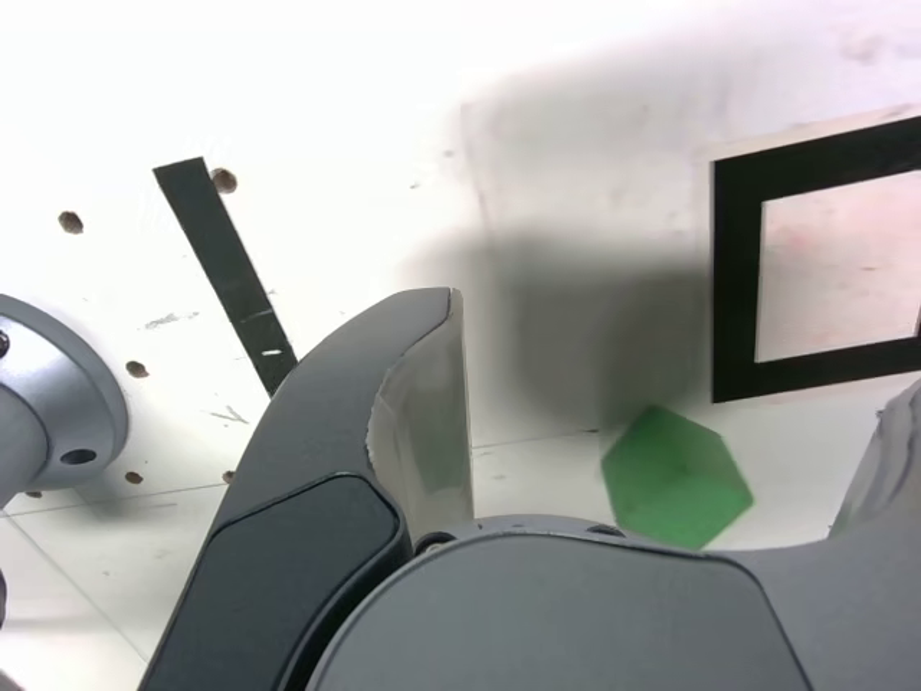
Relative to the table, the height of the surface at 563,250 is 0.0 cm.
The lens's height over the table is 19.7 cm.
